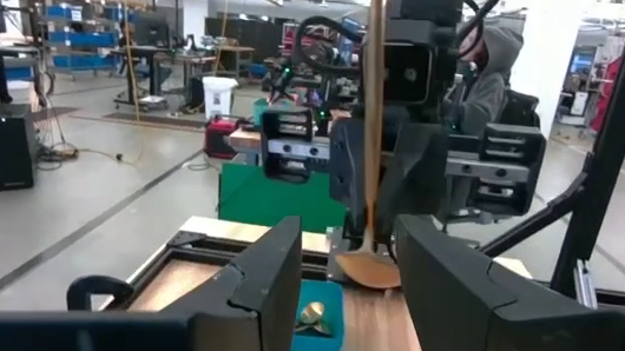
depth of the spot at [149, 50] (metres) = 5.16
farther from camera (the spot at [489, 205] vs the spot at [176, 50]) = spot at [176, 50]
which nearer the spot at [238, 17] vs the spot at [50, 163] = spot at [50, 163]
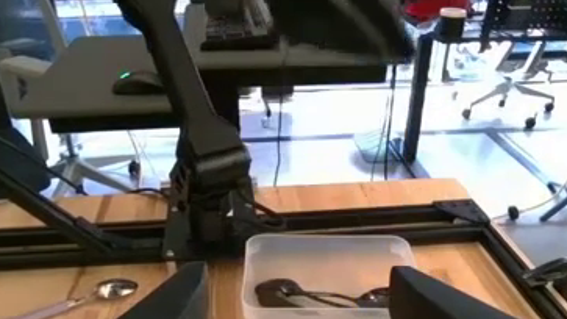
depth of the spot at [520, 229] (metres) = 2.25
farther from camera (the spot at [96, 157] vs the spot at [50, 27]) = spot at [96, 157]
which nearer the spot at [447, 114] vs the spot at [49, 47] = spot at [49, 47]
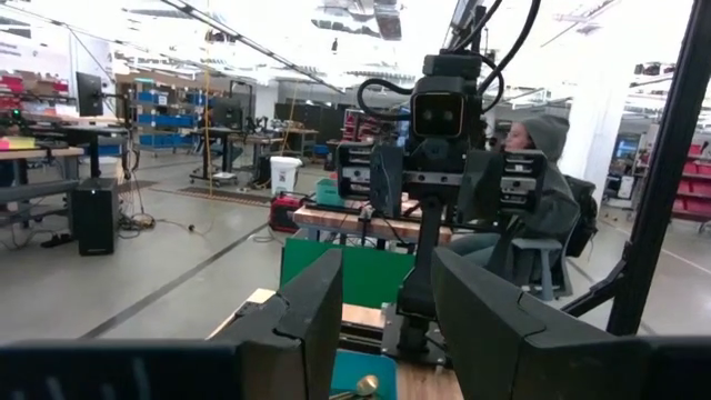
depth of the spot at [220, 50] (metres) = 5.45
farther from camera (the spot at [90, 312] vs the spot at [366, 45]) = spot at [366, 45]
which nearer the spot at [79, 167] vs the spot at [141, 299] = spot at [141, 299]
